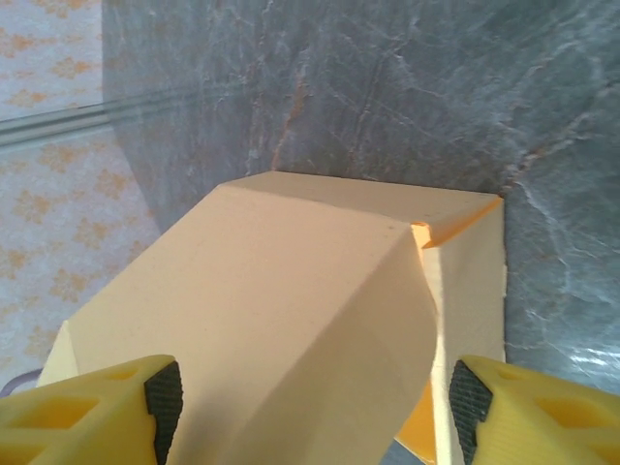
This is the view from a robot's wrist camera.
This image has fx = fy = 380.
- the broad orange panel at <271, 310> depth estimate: 0.112 meters
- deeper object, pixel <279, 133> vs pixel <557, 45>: pixel <279, 133>
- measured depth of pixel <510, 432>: 0.066 meters
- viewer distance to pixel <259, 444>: 0.086 meters
